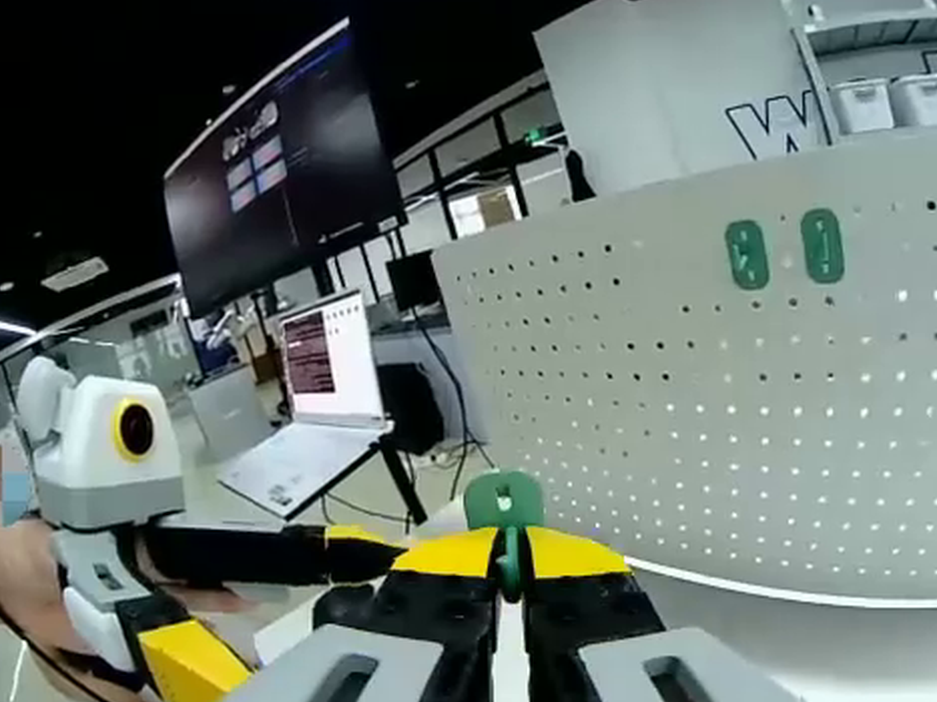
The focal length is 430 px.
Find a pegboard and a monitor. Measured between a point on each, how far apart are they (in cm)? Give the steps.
Pegboard: at (847, 398), depth ≈ 21.0 cm
Monitor: at (414, 283), depth ≈ 291.0 cm
Offset in the image plane ≈ 93.6 cm
Depth offset = 291.0 - 21.0 = 270.0 cm
Total distance = √(offset in the image plane² + depth offset²) = √(93.6² + 270.0²) = 285.8 cm
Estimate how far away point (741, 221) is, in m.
0.230
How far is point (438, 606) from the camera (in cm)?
6.5
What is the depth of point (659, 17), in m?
2.090
